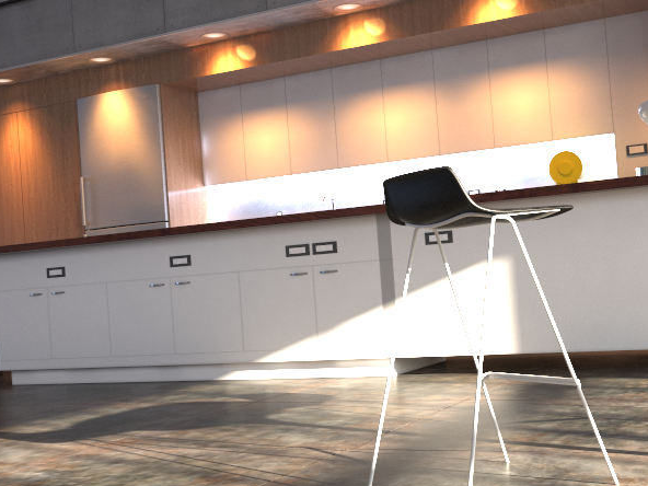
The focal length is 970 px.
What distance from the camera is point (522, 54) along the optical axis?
7753 mm

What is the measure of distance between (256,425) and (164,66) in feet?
18.1

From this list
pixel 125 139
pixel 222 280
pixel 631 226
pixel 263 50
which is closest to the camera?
pixel 631 226

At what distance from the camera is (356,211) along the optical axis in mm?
5373

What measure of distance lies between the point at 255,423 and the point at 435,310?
156 cm

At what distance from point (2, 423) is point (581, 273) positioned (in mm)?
2943

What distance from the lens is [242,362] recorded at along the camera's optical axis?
5.89 m

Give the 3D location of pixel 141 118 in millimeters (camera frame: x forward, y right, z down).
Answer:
(8881, -1645, -1124)

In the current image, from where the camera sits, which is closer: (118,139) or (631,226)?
(631,226)

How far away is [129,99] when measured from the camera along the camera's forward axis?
29.3 feet

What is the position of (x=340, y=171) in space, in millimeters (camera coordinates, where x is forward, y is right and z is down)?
(8834, 156, -653)

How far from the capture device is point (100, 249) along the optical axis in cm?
643

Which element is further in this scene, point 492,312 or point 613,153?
point 613,153

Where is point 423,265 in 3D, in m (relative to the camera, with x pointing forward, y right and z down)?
(5.31, 0.55, 0.12)

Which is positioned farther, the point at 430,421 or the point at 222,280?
the point at 222,280

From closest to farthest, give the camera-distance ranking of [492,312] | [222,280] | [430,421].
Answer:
[430,421] < [492,312] < [222,280]

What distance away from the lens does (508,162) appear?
26.4 ft

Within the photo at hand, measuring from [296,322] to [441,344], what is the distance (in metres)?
0.92

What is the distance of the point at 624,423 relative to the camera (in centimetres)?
330

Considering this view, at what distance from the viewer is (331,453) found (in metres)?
3.19

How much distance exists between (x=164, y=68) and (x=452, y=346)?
185 inches

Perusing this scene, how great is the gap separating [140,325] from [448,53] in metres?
3.55

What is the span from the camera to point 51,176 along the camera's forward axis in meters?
9.49
